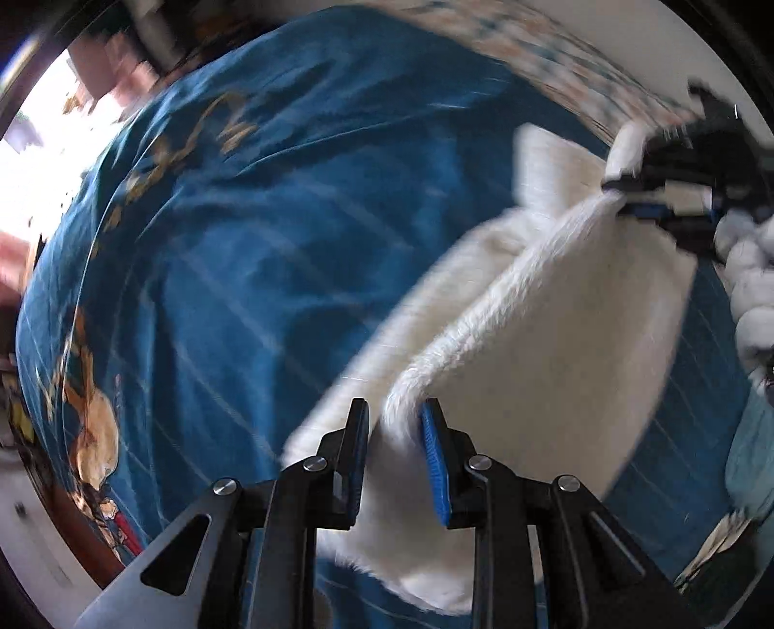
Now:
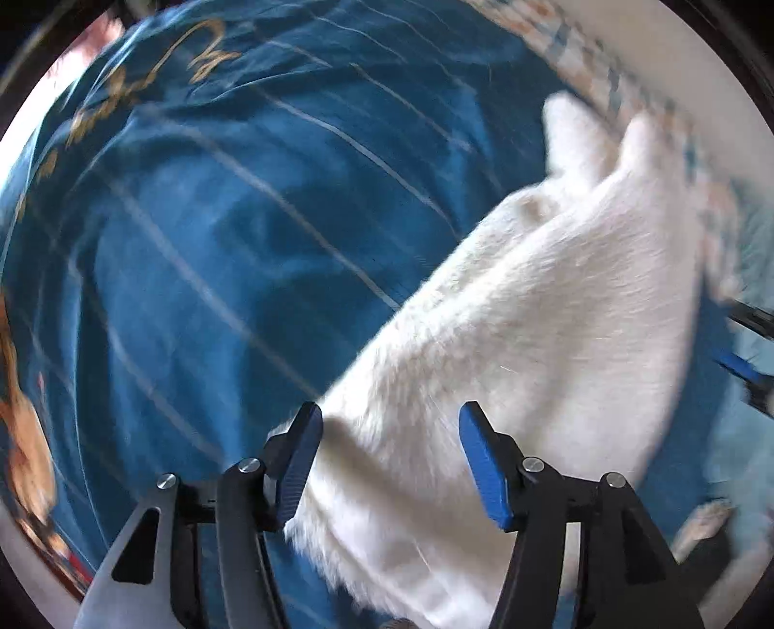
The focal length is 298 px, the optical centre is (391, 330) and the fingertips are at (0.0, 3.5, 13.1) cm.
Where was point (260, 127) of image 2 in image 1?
[278, 195]
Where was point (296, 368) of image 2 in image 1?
[312, 372]
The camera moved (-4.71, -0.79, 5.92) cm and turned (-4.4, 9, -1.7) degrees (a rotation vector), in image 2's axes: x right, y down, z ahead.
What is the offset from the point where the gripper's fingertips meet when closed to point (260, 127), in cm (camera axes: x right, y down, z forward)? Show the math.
Same point in image 1: (278, 195)
Lens distortion: too large to triangulate
Estimated depth ≈ 15.5 cm
Right of the camera ≈ -9.1 cm
Down from the camera ≈ -13.9 cm
Offset = (right, down, depth) - fingertips = (-9.1, -13.9, 15.5) - (0.0, 3.5, 13.1) = (-9.1, -17.4, 2.4) cm
Between the fingers? no
